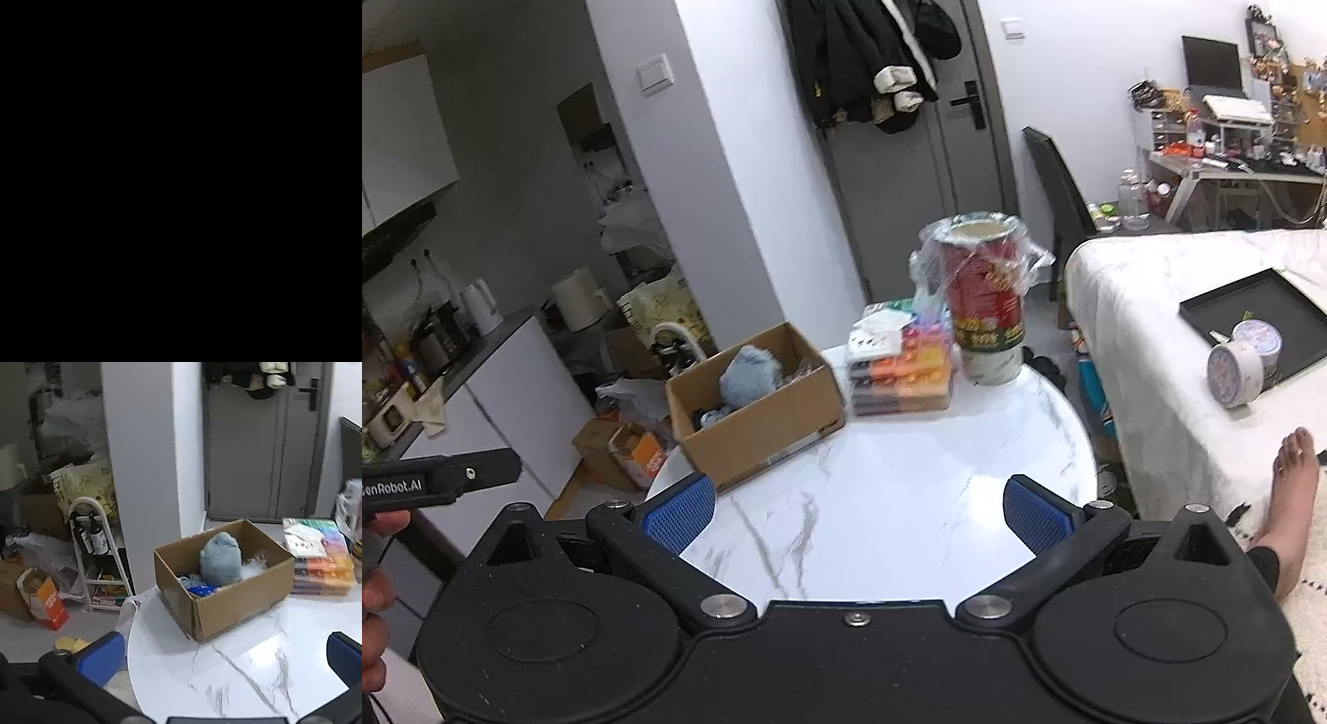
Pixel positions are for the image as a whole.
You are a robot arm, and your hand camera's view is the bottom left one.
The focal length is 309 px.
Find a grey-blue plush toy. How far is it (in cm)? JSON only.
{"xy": [221, 558], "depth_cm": 54.8}
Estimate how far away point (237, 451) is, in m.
1.94
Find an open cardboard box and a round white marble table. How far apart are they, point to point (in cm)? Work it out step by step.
Open cardboard box: pixel (243, 591), depth ~ 48.3 cm
Round white marble table: pixel (272, 678), depth ~ 44.5 cm
Offset across the image ~ 13.9 cm
Depth offset = 48.3 - 44.5 = 3.8 cm
Straight-line distance = sqrt(offset across the image**2 + depth offset**2) = sqrt(13.9**2 + 3.8**2) = 14.4 cm
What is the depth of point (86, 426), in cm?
108.5
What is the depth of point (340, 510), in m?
0.61
